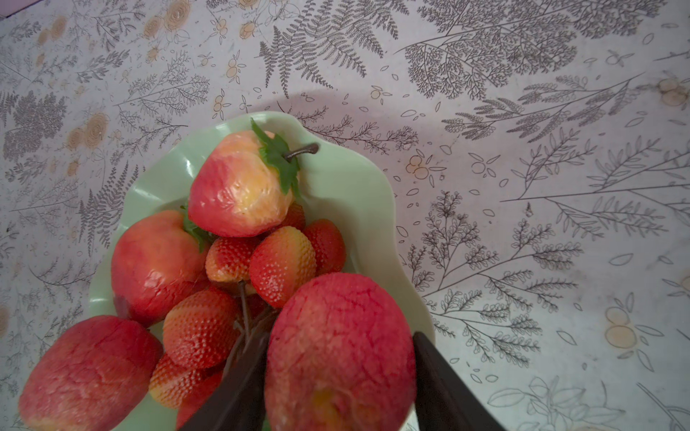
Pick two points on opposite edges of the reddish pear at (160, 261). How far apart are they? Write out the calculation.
Actual size ≈ 6.1 cm
Edges: (114, 296), (193, 237)
Size in pixels = √((193 − 114)² + (296 − 237)²) = 99 px
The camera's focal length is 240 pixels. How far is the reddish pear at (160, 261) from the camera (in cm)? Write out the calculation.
Depth = focal length × actual size ÷ size in pixels = 240 × 6.1 ÷ 99 = 14.8 cm
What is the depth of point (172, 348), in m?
0.122
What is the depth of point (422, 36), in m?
0.192
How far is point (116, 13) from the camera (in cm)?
33.4
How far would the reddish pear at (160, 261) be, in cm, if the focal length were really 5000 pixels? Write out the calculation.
Depth = focal length × actual size ÷ size in pixels = 5000 × 6.1 ÷ 99 = 308.1 cm
